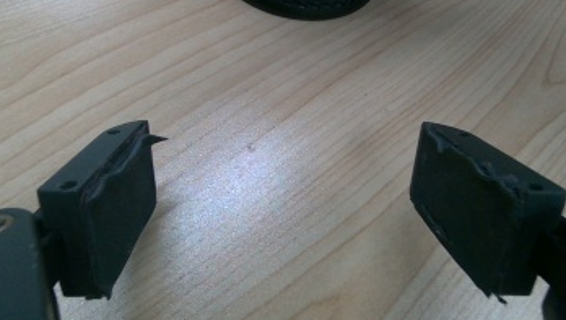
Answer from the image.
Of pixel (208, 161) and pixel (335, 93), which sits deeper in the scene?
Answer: Pixel (335, 93)
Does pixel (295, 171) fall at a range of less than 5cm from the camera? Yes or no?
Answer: No
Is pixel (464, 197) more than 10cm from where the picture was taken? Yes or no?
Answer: No
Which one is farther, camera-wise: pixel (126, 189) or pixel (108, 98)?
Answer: Pixel (108, 98)
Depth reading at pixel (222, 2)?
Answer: Approximately 15.5cm
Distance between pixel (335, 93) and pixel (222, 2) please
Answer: Approximately 6.7cm
